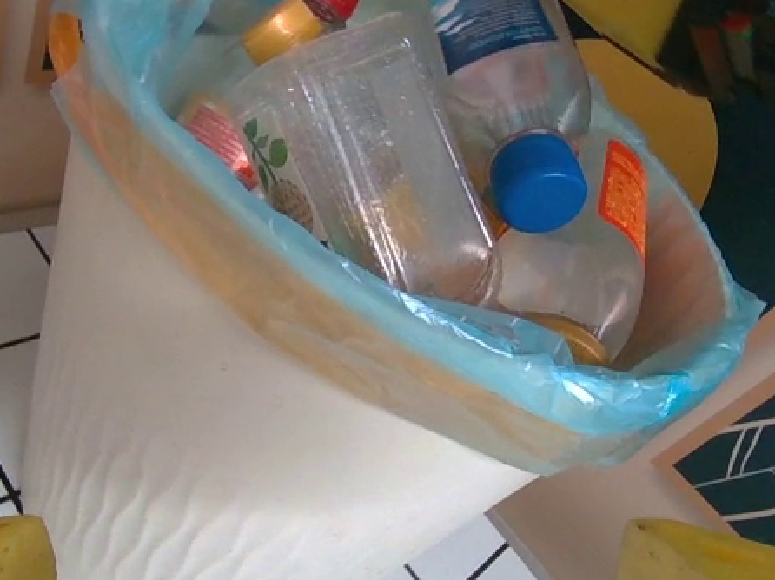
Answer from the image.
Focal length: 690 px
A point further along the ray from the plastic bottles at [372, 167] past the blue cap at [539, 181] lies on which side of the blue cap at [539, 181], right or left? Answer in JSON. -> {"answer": "right"}
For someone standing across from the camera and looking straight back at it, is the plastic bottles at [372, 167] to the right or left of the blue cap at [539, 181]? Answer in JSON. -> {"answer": "right"}
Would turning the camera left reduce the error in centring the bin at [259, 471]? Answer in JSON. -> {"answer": "yes"}
